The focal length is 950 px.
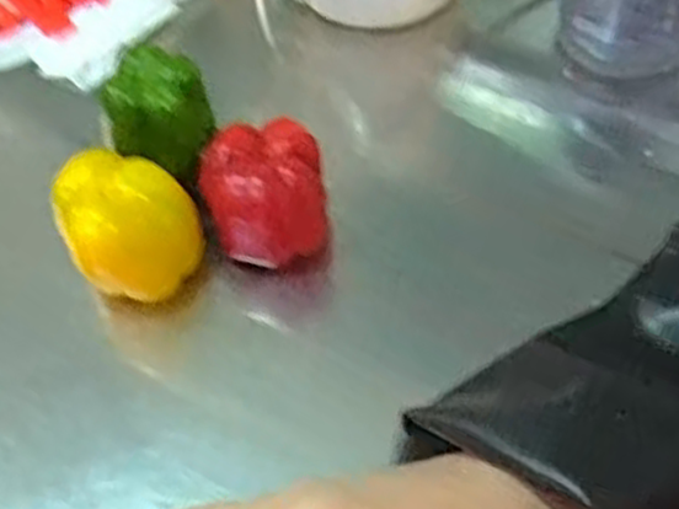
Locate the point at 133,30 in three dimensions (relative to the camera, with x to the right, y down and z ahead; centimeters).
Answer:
(-17.1, -18.6, 78.5)

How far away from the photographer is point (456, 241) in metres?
0.969

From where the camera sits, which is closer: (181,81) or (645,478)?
(645,478)

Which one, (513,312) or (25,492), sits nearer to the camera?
(25,492)

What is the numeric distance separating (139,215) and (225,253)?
7.4cm

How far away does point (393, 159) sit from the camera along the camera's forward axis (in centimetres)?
96.4

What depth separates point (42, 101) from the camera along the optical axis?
0.761 m

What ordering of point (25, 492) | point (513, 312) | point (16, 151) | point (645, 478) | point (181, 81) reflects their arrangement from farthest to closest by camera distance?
point (513, 312) > point (16, 151) > point (181, 81) > point (25, 492) > point (645, 478)

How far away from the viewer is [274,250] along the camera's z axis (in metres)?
0.625

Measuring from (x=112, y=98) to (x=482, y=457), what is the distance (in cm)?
43.6

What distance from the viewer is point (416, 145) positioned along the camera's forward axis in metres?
0.958

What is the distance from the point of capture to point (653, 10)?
0.786m

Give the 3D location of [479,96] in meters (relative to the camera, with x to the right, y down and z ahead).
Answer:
(0.158, -0.179, 1.075)

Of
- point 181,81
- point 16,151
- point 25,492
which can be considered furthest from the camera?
point 16,151

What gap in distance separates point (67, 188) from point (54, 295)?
0.087 metres

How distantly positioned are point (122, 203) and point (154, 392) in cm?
11.9

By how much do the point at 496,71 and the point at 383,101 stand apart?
8.44 inches

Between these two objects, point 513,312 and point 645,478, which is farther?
point 513,312

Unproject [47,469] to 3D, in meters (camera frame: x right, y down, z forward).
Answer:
(-0.173, 0.127, 0.560)

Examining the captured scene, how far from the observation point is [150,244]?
0.602m

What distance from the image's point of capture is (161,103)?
0.613 metres

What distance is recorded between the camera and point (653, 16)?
31.07 inches

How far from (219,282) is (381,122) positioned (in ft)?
1.092
